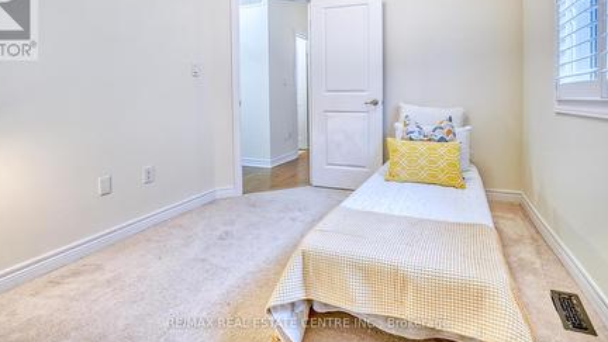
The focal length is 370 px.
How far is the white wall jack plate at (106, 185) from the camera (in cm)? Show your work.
Edges: (105, 175), (105, 195)
True size ~ 13.0 cm
Size in pixels = 195 - 175 = 20 px
Distance from the camera = focal length * true size / size in pixels = 370 * 13.0 / 20 = 240.5 cm
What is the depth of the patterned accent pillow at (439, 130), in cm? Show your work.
Edges: (427, 135), (456, 135)
True size ~ 21.0 cm
Size in pixels = 456 - 427 = 29 px
Distance from the camera = focal length * true size / size in pixels = 370 * 21.0 / 29 = 267.9 cm
